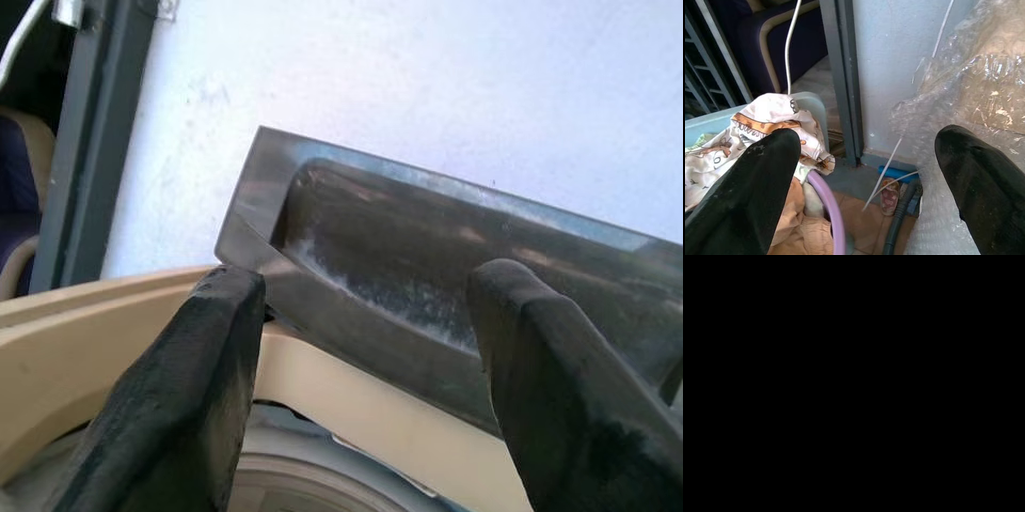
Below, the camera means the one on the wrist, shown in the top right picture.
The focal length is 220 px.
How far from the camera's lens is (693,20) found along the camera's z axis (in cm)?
105.4

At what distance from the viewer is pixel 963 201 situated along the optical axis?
8.0cm

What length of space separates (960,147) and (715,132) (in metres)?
0.433

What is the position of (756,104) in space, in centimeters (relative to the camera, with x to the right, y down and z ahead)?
(-16.6, -3.9, 37.8)

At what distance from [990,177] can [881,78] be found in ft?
2.474

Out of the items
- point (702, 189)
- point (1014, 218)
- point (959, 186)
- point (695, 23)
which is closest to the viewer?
point (1014, 218)

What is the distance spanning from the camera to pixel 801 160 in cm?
37.2

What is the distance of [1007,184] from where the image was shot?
6.1cm

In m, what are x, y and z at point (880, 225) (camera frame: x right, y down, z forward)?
(0.103, 0.397, 0.907)

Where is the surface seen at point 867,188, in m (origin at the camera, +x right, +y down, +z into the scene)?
(0.061, 0.281, 1.020)

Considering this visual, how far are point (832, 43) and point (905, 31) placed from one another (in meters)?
0.239

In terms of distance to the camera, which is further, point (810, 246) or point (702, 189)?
point (702, 189)

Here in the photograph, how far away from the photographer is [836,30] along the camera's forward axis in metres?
0.719

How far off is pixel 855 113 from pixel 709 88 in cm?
82.9

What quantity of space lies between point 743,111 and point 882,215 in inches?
29.43

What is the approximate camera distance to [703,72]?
115.1 centimetres

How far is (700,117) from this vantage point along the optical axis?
0.407m

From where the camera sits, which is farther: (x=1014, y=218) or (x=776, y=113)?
(x=776, y=113)

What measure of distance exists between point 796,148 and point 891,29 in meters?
0.669

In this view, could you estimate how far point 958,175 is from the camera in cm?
8.3

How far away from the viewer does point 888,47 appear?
715mm

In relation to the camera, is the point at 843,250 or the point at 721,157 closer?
the point at 843,250

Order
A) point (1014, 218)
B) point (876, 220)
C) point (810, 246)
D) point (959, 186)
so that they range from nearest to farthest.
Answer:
1. point (1014, 218)
2. point (959, 186)
3. point (810, 246)
4. point (876, 220)
